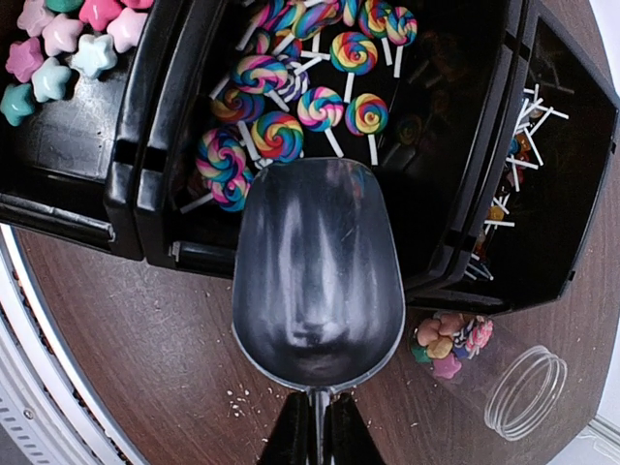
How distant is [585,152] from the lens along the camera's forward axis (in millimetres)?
164

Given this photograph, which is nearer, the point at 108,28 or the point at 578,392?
the point at 108,28

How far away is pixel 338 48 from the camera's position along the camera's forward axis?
0.16 meters

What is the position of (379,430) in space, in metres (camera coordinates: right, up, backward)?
(0.062, -0.192, -0.272)

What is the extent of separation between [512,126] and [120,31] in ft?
0.61

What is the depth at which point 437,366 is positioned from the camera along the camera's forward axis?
0.23 m

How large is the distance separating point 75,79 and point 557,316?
1.676ft

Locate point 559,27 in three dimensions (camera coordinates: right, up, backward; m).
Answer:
(0.121, 0.101, -0.109)

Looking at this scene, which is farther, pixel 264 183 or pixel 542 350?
pixel 542 350

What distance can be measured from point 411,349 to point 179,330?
0.18 meters

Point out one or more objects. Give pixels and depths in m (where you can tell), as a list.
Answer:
- clear jar (526, 391)
- empty silver scoop (317, 281): 0.105 m

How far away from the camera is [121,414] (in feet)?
0.67

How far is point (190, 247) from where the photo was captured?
132 millimetres

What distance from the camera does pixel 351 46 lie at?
0.519 feet

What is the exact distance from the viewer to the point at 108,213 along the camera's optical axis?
9.4 cm

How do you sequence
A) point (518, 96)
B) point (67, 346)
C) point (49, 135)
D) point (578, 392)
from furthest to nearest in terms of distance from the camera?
1. point (578, 392)
2. point (67, 346)
3. point (49, 135)
4. point (518, 96)

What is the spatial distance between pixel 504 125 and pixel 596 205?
4.56 inches

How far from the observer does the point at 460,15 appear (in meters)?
0.13
